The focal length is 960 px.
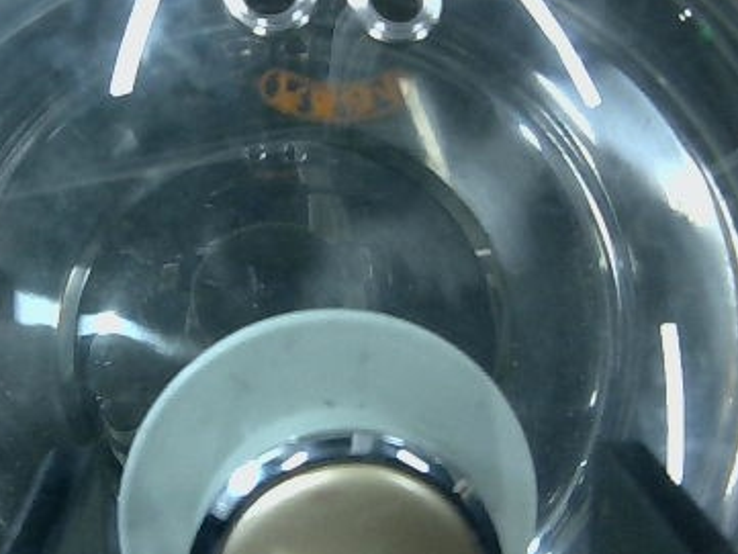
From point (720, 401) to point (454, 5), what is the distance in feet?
0.347

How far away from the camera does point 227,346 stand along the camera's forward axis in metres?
0.148

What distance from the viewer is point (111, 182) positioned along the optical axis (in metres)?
0.141

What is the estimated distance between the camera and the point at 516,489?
0.514 ft

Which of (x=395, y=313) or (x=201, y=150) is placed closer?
(x=201, y=150)

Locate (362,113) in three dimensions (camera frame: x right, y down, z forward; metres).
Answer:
(-0.001, -0.025, 0.145)

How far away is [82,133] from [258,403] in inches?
1.90

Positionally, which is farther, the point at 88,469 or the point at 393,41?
the point at 393,41

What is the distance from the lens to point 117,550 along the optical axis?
0.158 metres

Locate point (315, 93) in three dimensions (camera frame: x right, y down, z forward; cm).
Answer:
(-0.8, -2.7, 14.2)

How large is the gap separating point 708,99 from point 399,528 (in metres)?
0.109

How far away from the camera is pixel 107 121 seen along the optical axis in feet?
0.454

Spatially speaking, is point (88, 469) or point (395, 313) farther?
point (395, 313)

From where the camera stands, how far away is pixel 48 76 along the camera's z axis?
0.137 metres

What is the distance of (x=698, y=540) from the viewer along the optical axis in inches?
4.80

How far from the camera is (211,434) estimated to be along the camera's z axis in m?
0.145

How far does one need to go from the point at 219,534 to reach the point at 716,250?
0.119m

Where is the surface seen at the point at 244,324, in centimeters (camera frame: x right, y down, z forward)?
(-2.2, 0.8, 16.7)

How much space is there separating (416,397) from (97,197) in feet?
0.187

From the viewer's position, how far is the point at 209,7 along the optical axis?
0.138 m

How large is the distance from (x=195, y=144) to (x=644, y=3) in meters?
0.092
